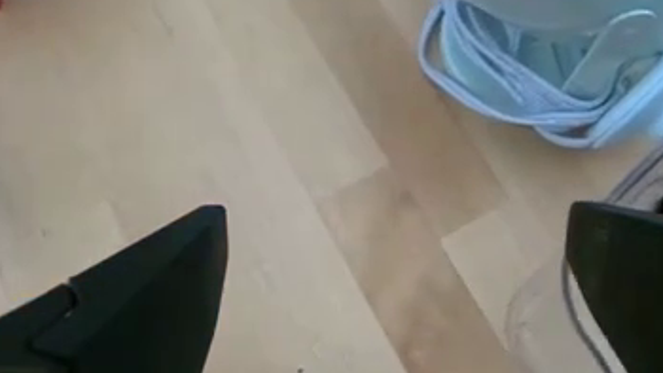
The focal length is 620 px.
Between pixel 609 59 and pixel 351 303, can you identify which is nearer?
pixel 609 59

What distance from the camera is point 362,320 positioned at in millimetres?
308

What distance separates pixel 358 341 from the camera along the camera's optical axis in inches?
11.98

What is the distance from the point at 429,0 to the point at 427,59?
0.045 m

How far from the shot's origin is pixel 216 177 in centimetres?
33.1

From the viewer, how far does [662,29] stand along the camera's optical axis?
10.07 inches

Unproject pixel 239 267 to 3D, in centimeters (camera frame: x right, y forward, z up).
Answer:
(-4.5, 31.4, -4.0)

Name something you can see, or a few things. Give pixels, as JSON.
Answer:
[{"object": "white cable", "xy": [557, 97]}]

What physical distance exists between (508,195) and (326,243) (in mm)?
101

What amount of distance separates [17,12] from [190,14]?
10.1 centimetres

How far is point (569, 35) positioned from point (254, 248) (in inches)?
7.10

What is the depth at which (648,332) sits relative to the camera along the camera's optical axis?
0.086m

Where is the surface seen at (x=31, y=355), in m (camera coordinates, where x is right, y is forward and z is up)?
(-0.029, 0.061, -0.016)

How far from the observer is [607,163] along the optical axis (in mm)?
342

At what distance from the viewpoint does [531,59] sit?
33.1 centimetres

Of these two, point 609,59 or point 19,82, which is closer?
point 609,59

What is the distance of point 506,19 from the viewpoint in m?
0.254
